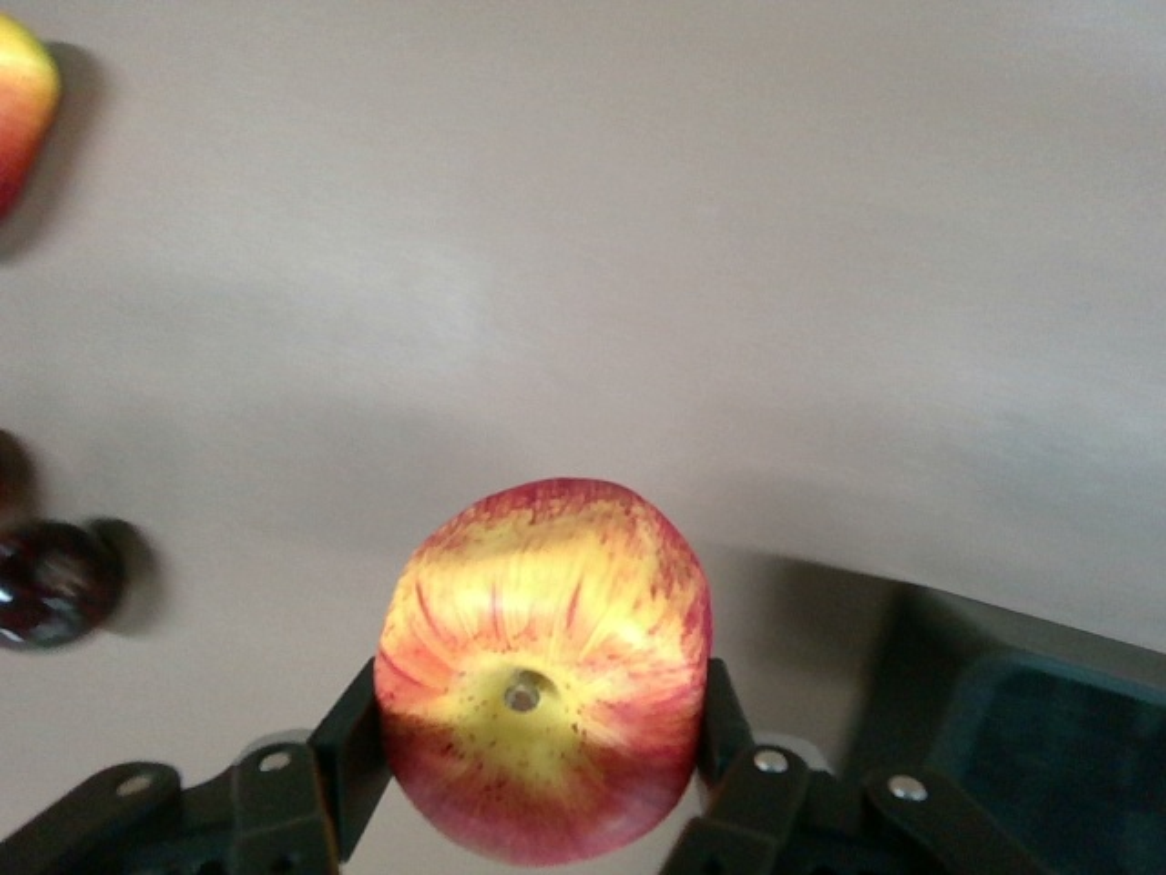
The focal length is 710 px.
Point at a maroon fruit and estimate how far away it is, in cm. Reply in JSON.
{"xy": [57, 580], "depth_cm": 31.3}
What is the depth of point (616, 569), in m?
0.130
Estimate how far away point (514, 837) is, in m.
0.131
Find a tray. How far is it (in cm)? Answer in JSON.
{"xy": [1039, 728], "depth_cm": 30.6}
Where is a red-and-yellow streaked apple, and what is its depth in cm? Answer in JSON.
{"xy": [543, 666], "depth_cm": 12.6}
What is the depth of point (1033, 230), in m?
0.287
